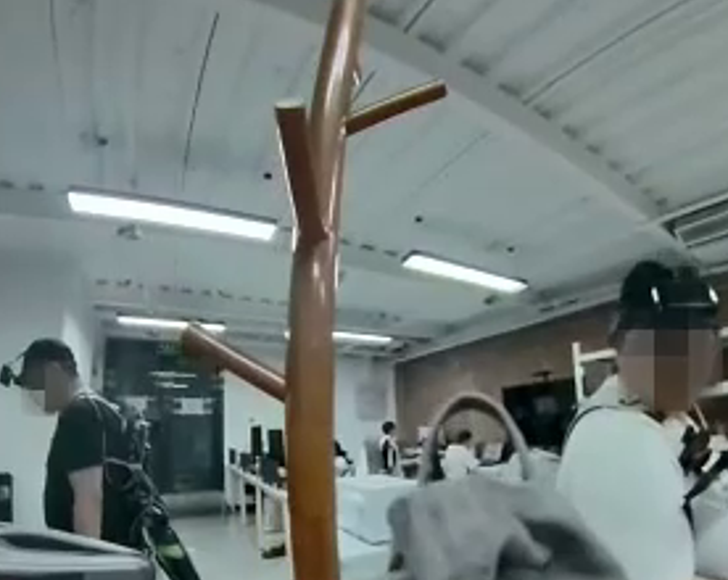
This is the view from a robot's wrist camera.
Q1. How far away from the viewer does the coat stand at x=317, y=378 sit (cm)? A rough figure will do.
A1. 26 cm

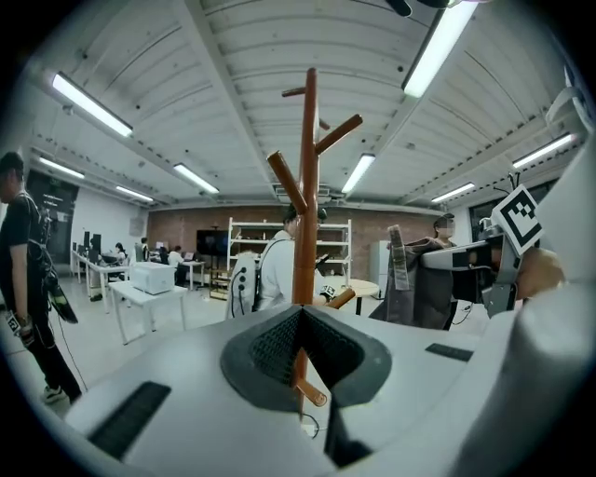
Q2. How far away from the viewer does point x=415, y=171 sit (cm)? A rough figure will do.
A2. 226 cm

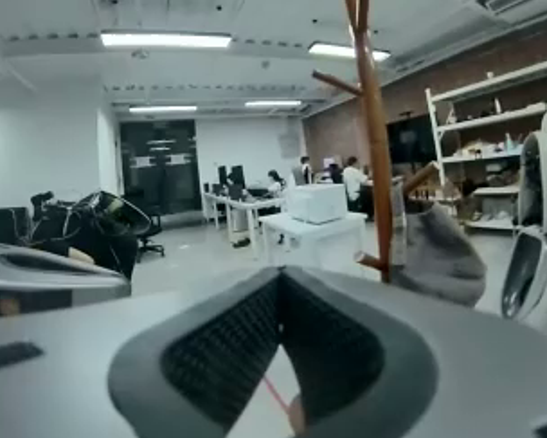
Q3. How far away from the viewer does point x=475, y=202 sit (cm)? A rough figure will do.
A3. 302 cm

